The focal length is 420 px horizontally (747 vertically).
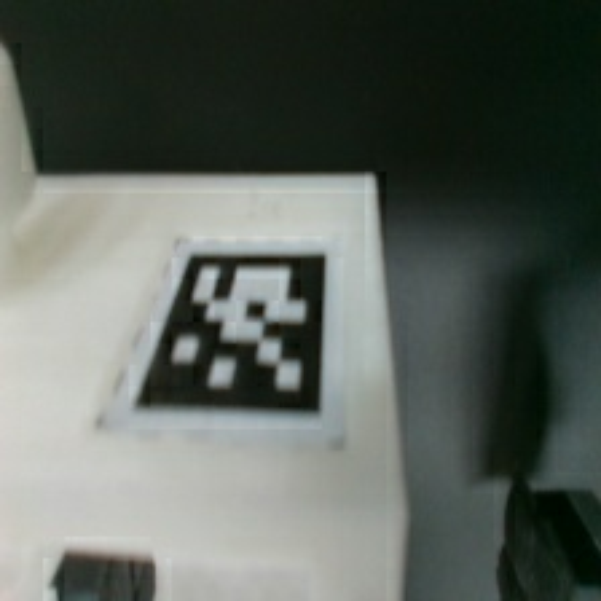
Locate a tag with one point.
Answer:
(245, 336)

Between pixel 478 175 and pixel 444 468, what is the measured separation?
0.038 meters

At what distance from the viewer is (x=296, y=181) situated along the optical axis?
2.92 inches

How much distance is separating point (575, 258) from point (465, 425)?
27mm

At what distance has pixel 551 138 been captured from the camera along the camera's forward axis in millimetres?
70

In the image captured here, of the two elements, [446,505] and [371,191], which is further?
[446,505]

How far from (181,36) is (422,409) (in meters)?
0.061

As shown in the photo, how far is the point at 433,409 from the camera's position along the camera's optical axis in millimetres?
88

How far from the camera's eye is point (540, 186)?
0.073 meters

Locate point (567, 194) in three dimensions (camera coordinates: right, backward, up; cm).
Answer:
(4.5, -7.3, 1.0)

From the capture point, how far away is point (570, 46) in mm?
66

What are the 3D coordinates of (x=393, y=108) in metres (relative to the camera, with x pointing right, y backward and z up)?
(0.015, -0.071, 0.018)

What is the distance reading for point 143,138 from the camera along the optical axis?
75 millimetres

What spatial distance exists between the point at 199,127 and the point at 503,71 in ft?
0.165

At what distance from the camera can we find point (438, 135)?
7.1cm

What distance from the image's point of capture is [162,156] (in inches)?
2.98

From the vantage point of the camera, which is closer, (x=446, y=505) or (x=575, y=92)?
(x=575, y=92)
